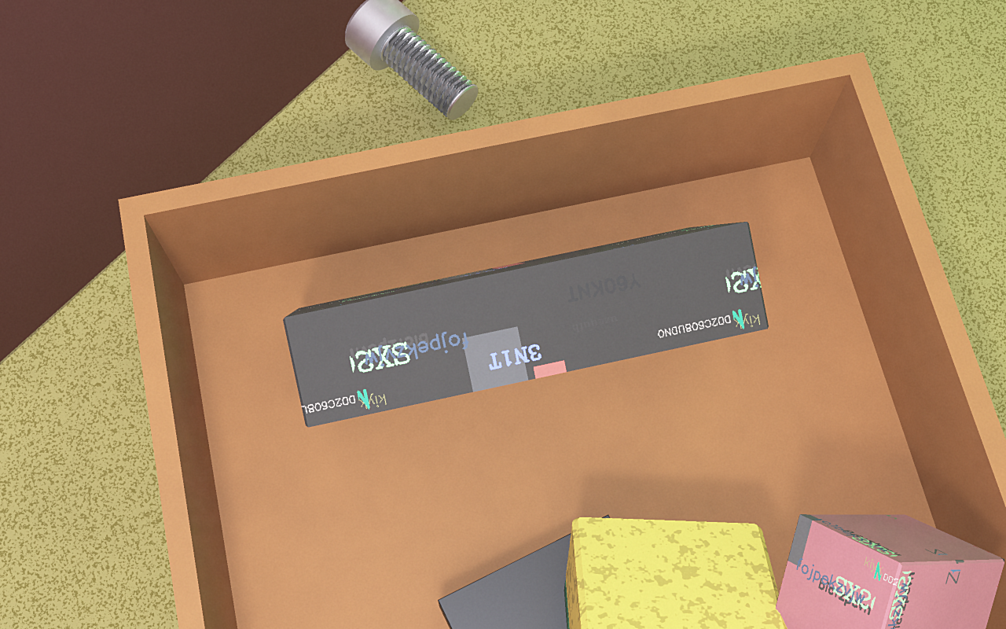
Prompt: Measure the straight-line distance from the bolt located at (x=408, y=55) to point (x=567, y=579). A rough figure will do.
Response: 24 cm

Prompt: Measure the straight-line distance from point (x=206, y=25) to the box located at (x=524, y=321). A rough figure will do.
Response: 68 cm

Prompt: Measure the straight-line distance from point (x=741, y=346) to point (x=468, y=279). A rough figure will do.
Response: 15 cm

Prompt: Measure the straight-line distance from point (x=68, y=444) to point (x=734, y=601). A rough figure will do.
Response: 28 cm

Prompt: How far away does the bolt located at (x=408, y=55) sit from the point where this was shot? A rough figure will do.
Response: 60 cm

Prompt: Okay, point (x=206, y=25) versus the box located at (x=524, y=321): which one's closer to the camera?
Response: the box located at (x=524, y=321)

